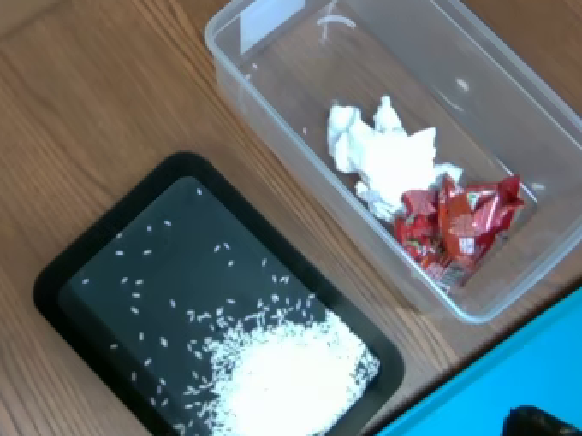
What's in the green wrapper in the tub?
The wrapper is red, not green.
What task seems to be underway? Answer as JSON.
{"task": "possibly clearing litter and spilled grains into containers"}
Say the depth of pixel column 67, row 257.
0.475 m
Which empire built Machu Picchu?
The Inca Empire built Machu Picchu in the 15th century.
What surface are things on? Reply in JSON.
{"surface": "wooden tabletop"}
